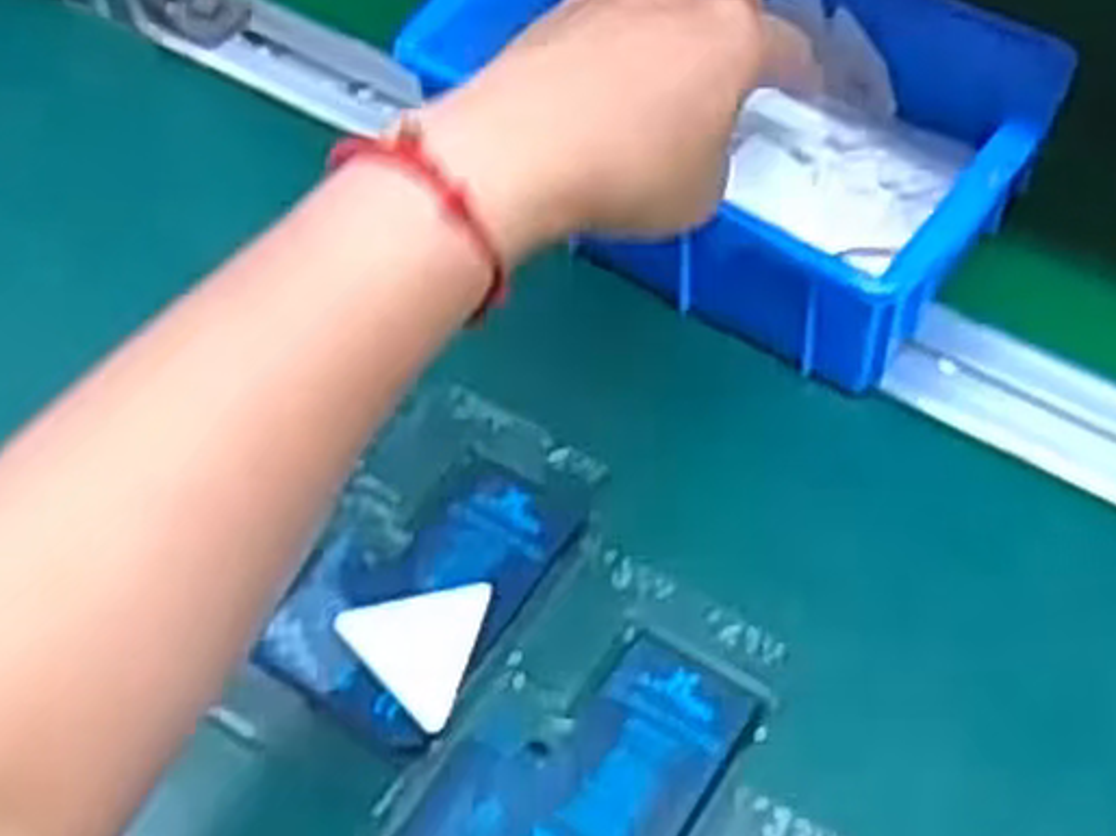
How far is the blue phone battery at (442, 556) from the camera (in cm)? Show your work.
Edge pixels: (582, 477), (382, 747)
True span ~ 10.1 cm
Span in pixels = sqrt((582 - 382)**2 + (747 - 477)**2) = 336 px
Focal length ~ 1670 px
Depth = focal length * true span / span in pixels = 1670 * 10.1 / 336 = 50.2 cm
